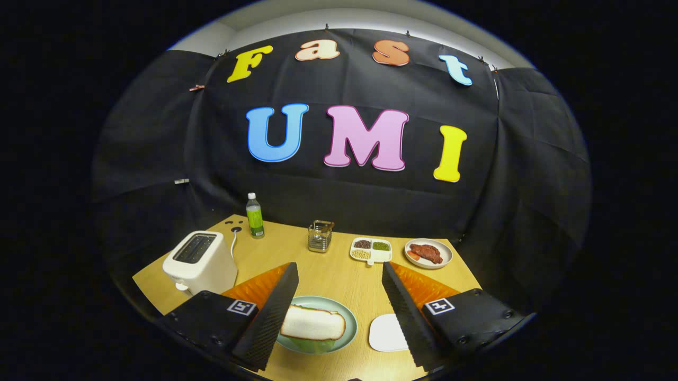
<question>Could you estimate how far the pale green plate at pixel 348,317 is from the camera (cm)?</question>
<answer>around 30.4 cm</answer>
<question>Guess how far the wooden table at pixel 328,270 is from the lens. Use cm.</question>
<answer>around 50.7 cm</answer>
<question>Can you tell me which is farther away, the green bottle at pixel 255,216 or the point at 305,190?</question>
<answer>the point at 305,190</answer>
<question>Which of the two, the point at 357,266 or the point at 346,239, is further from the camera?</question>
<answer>the point at 346,239</answer>
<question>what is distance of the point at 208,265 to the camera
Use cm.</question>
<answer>around 25.3 cm</answer>
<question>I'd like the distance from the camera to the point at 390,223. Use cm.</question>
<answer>around 79.0 cm</answer>
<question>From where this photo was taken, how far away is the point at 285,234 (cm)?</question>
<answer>around 69.9 cm</answer>
